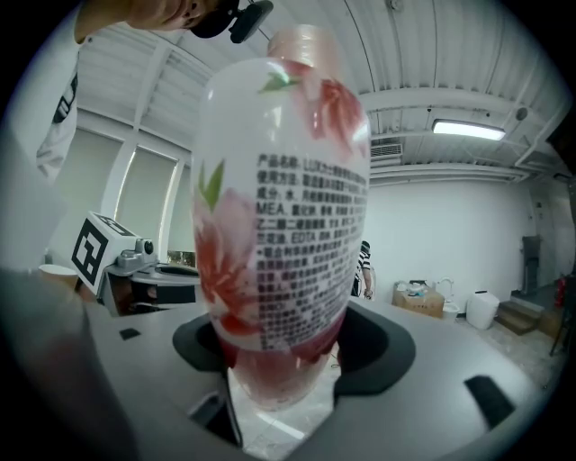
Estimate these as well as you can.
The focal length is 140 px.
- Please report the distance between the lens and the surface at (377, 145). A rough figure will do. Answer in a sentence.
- The camera sees the surface at (377, 145) at a depth of 6ft.
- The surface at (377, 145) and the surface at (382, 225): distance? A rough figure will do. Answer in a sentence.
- Measured in 3D, the distance from the surface at (377, 145) to the surface at (382, 225) is 5ft.
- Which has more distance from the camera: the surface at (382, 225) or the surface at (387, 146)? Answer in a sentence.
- Of the surface at (387, 146) and the surface at (382, 225), the more distant from the viewpoint is the surface at (382, 225).
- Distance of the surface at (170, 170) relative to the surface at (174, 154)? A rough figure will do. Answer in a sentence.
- The actual distance between the surface at (174, 154) and the surface at (170, 170) is close to 1ft.
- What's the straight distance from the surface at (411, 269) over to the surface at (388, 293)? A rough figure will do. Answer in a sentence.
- A straight line from the surface at (411, 269) to the surface at (388, 293) would be 2ft long.
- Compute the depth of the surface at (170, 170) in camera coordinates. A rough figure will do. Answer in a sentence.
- Measured from the camera, the surface at (170, 170) is 7ft away.
